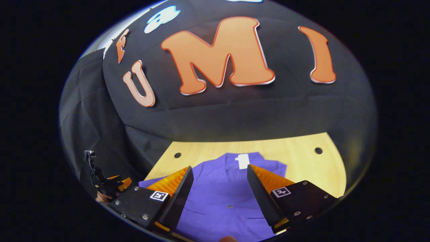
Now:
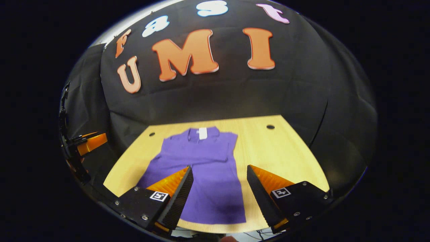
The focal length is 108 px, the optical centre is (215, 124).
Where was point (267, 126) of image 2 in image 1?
[315, 150]
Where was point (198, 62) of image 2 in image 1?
[241, 68]
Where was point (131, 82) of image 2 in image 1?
[143, 94]
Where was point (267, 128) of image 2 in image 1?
[316, 152]
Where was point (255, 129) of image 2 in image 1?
[304, 154]
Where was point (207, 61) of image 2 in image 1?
[257, 67]
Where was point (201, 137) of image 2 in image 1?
[241, 166]
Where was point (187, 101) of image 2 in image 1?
[224, 121]
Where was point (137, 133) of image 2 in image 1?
[160, 149]
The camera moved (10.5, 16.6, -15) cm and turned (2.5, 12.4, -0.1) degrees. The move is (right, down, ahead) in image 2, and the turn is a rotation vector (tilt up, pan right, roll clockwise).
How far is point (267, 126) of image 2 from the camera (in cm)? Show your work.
In image 1: (315, 150)
Lens distortion: too large to triangulate
Depth ~ 60.0 cm
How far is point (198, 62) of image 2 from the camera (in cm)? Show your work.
In image 1: (241, 68)
Lens distortion: too large to triangulate
Depth ~ 45.9 cm
